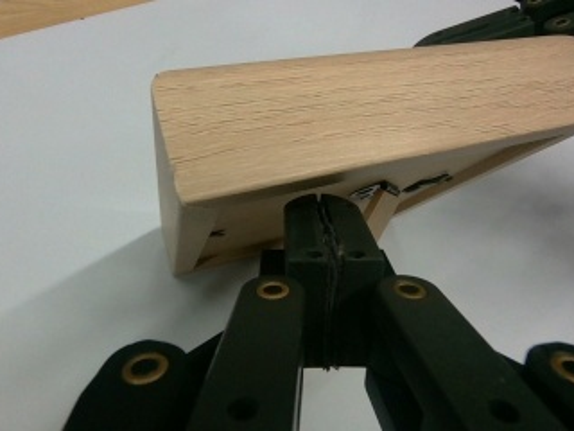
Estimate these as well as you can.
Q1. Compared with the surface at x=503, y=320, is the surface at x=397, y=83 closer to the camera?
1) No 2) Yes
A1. 2) Yes

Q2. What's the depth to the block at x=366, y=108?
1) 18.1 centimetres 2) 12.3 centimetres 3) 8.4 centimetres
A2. 3) 8.4 centimetres

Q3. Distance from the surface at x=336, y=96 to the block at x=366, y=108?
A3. 0.7 centimetres.

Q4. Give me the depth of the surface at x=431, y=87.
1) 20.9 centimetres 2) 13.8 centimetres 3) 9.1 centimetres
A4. 3) 9.1 centimetres

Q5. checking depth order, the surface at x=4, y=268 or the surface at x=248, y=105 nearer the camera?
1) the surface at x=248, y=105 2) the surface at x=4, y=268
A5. 1) the surface at x=248, y=105

